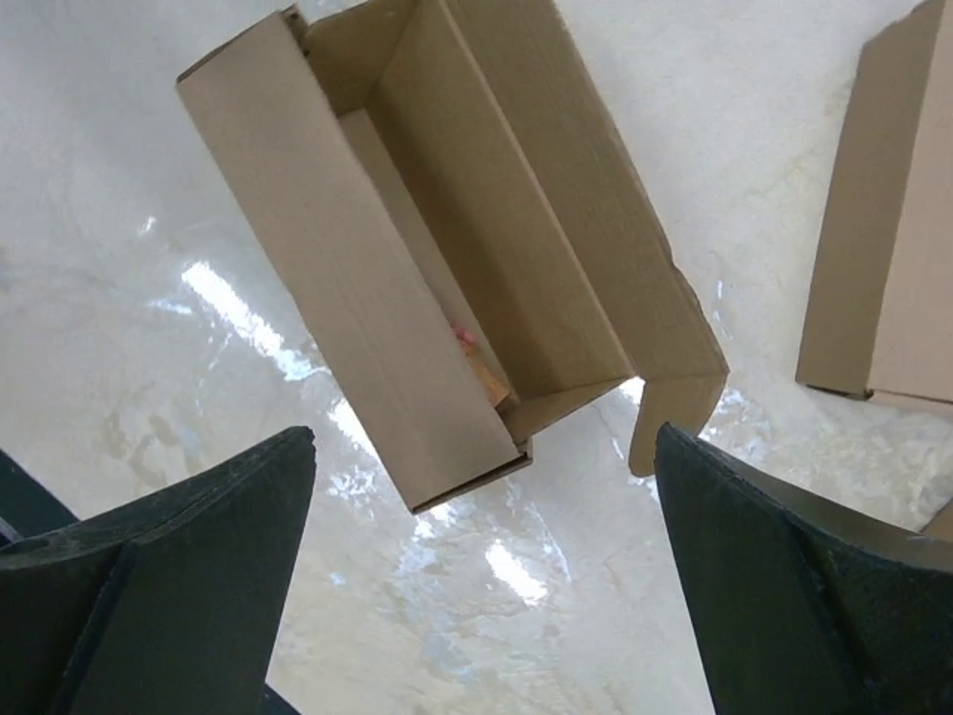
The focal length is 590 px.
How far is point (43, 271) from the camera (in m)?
0.30
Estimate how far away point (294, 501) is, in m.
0.13
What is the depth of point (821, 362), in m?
0.29
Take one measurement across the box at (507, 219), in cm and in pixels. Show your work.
Actual span ≈ 12.5 cm
Opposite edges: (308, 326), (627, 155)
Span in the image = √((627 − 308)² + (326 − 155)²) = 362 px
